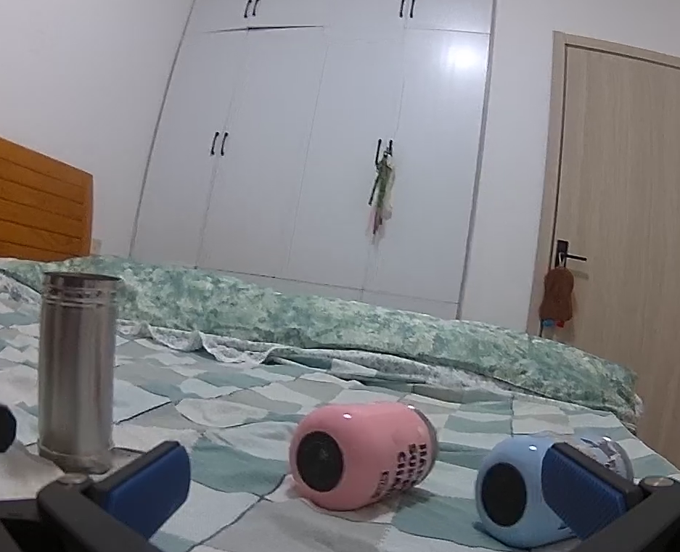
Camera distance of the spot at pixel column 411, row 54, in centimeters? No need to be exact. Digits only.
249
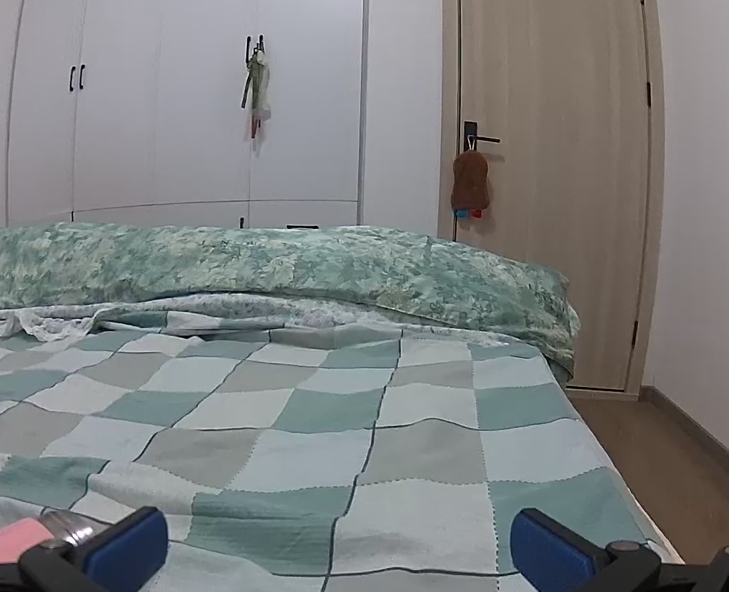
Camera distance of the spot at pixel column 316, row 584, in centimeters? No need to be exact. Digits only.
25
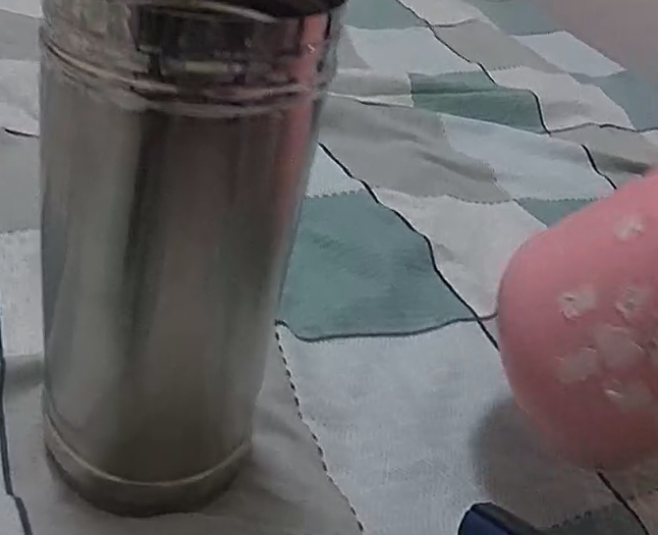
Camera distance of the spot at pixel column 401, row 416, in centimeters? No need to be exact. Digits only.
26
